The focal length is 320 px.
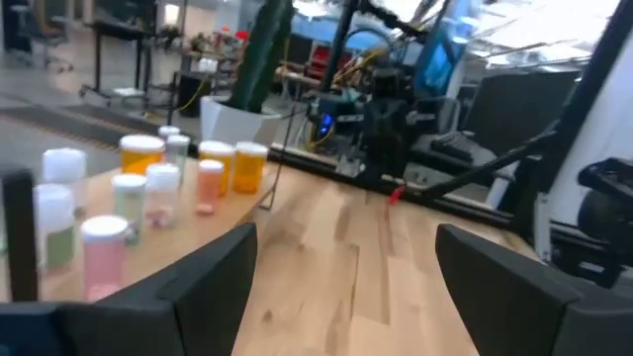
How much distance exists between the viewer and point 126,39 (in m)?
4.016

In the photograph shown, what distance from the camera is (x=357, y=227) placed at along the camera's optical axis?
24.37 inches

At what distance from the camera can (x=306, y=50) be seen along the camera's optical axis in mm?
4051

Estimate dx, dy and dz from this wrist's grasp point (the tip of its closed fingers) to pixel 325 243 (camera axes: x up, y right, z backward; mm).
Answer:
(-84, 1, -427)

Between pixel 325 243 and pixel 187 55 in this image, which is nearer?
pixel 325 243

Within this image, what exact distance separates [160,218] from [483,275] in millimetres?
351

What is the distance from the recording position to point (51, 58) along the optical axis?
12.624 feet

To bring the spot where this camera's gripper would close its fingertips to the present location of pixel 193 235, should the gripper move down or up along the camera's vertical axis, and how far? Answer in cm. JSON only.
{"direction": "down", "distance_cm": 4.3}

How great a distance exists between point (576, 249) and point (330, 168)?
674 mm

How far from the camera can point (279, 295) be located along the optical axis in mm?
356

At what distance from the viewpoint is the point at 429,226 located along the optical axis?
2.328 ft

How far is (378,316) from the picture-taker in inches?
15.72

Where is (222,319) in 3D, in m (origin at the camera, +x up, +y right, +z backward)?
(-0.034, -0.024, -0.079)

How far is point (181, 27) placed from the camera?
4.107 metres

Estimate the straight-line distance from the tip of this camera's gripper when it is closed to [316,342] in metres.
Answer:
0.239

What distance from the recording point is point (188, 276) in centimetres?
6.8

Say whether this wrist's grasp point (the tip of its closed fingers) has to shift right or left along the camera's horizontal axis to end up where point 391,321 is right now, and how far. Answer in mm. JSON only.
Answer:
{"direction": "right", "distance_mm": 79}

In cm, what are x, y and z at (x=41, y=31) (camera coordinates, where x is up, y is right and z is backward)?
(176.0, -324.8, -371.1)

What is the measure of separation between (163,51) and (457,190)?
173.72 inches

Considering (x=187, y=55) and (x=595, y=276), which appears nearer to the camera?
(x=595, y=276)

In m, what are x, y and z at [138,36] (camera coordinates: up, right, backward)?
(1.844, -2.280, -4.017)

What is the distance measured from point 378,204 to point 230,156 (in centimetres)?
40.8

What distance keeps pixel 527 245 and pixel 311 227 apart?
0.601m

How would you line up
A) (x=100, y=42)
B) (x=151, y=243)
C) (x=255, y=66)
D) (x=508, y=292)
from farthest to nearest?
(x=100, y=42)
(x=255, y=66)
(x=151, y=243)
(x=508, y=292)

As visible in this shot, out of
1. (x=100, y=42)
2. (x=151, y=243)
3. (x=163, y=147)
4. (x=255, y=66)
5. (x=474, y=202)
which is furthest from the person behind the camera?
(x=100, y=42)

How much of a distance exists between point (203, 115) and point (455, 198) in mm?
710

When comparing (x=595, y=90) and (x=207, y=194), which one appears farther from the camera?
(x=595, y=90)
